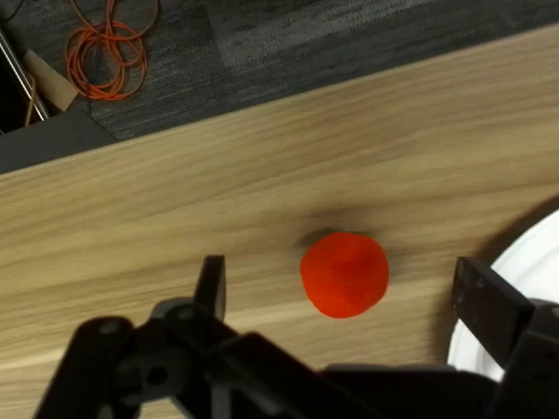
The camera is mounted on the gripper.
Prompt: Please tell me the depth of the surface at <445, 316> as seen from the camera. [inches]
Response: 10.3 in

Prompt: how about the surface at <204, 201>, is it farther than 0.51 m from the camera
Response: No

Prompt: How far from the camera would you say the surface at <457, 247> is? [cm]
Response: 24.3 cm

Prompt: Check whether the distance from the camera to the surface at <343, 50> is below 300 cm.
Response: Yes

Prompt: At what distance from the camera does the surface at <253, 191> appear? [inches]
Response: 9.3 in

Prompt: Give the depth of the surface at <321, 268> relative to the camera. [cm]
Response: 21.1 cm

